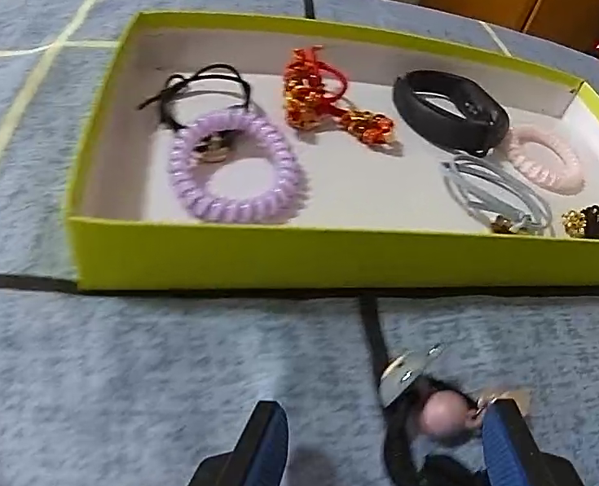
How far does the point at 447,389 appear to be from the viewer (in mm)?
146

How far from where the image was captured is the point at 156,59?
0.245 m

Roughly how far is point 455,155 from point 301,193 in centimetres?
8.8

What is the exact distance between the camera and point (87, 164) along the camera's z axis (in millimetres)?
159

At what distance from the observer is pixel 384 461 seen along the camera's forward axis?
0.442 feet

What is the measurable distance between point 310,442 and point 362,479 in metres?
0.018

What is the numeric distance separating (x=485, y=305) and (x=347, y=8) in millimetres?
258

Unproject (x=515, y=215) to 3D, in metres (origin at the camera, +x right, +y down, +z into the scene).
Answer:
(0.098, -0.014, 0.215)

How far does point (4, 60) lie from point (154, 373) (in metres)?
0.217

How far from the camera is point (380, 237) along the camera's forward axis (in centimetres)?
15.2

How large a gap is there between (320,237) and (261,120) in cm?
7.6

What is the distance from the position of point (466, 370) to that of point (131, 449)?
11.0cm

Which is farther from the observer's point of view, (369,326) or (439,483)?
(369,326)

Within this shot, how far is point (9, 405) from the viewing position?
0.126 m

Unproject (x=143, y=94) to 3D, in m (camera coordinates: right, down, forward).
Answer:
(-0.078, -0.073, 0.231)

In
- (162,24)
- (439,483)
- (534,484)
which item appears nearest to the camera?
(534,484)

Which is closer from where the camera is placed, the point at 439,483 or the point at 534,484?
the point at 534,484

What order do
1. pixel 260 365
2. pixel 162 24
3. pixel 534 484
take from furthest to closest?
1. pixel 162 24
2. pixel 260 365
3. pixel 534 484

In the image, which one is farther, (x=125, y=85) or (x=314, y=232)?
(x=125, y=85)

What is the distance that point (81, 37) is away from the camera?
10.39 inches

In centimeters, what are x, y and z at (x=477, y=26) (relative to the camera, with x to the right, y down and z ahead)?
(14.1, -18.5, 37.4)

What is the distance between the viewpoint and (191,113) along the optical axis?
227 millimetres

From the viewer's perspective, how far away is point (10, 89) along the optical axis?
0.223 meters
